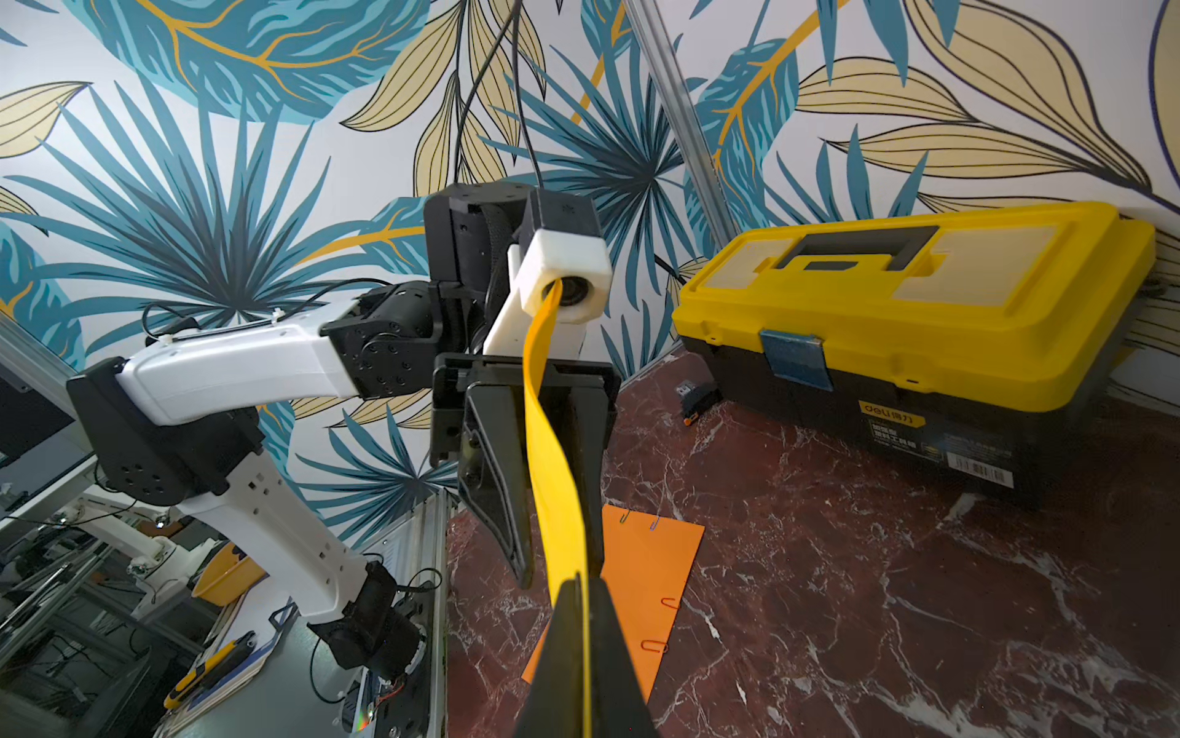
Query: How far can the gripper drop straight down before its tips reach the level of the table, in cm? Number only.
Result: 33.3
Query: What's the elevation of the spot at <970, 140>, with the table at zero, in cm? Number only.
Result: 21.6
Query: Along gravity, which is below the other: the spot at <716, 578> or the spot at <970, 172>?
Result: spot at <716, 578>
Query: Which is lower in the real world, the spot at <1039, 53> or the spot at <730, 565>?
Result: spot at <730, 565>
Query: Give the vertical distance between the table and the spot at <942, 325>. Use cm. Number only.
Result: 18.2
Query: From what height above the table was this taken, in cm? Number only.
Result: 41.4
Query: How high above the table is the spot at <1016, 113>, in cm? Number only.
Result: 23.4
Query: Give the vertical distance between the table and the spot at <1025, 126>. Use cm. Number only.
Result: 22.2
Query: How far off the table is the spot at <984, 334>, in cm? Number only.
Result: 17.9
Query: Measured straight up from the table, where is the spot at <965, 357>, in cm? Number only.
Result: 16.2
